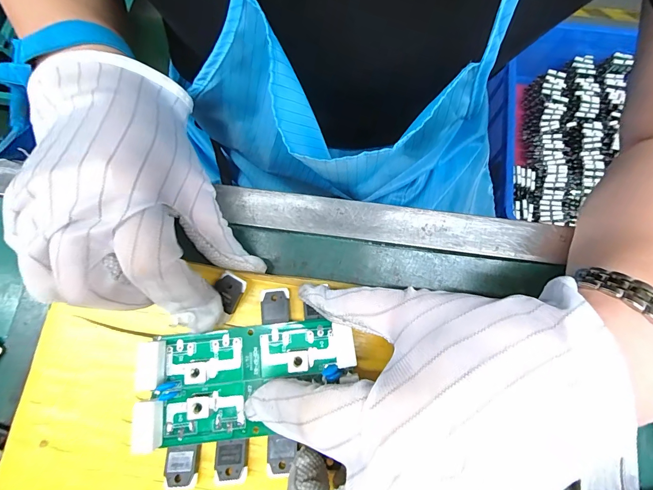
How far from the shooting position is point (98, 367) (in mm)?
193

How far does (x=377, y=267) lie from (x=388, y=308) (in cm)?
5.7

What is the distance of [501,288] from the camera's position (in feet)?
0.653

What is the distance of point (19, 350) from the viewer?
0.698ft

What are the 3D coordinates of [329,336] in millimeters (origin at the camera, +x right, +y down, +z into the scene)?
(2, 48, 180)

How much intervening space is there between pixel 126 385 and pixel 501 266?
223mm

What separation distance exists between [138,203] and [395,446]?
140 mm

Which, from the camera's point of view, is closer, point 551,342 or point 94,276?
point 551,342

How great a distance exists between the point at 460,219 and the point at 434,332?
9.6 centimetres

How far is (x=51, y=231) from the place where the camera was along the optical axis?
14.4cm

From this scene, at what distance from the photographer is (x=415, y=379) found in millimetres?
122

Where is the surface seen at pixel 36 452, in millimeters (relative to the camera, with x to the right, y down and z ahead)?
(-148, 106, 186)

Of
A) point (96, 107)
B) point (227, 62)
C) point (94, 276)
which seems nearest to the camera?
point (94, 276)

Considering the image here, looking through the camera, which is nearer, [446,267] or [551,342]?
[551,342]

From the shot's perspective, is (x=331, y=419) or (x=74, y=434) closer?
(x=331, y=419)

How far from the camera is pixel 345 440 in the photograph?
124 millimetres

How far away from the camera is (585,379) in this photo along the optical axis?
11.3 centimetres

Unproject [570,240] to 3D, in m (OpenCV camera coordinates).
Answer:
(0.148, -0.003, 0.194)

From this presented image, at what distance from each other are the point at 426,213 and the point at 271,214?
3.86 inches

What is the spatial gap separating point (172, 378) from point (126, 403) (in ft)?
0.100

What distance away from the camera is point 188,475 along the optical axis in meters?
0.174

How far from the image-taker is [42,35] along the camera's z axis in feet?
0.613

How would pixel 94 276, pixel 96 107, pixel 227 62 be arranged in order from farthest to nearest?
pixel 227 62 → pixel 96 107 → pixel 94 276
